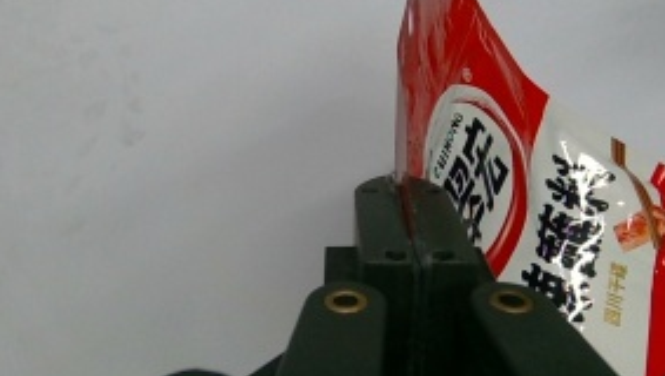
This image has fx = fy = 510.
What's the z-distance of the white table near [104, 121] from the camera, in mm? The camera is 269 mm from the white table near [104, 121].
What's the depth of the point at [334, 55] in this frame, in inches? The point at [334, 55] sits about 12.0 in away.
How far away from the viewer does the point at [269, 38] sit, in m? It's roughly 0.312 m from the lens.
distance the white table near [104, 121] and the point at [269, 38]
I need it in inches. It comes to 4.2 in.
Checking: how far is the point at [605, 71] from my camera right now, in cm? Its depth is about 30.1 cm.
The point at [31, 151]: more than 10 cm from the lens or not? Yes
